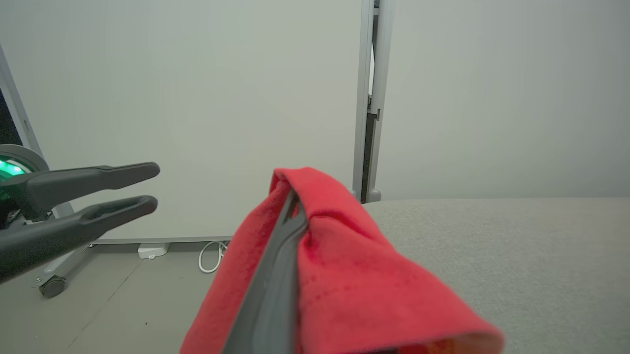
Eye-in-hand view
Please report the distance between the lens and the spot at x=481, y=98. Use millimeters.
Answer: Somewhere near 676 millimeters.
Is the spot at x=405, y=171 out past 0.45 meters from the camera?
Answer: yes
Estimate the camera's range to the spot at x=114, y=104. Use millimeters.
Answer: Depth: 657 millimeters.
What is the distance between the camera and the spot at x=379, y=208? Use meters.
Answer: The camera is 0.49 meters from the spot at x=379, y=208.
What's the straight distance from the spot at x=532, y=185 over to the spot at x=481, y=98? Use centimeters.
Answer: Looks like 40 centimeters.
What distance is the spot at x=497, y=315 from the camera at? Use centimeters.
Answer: Looks like 24 centimeters.
